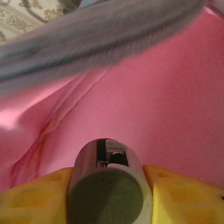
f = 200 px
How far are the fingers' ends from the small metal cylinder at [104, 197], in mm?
25
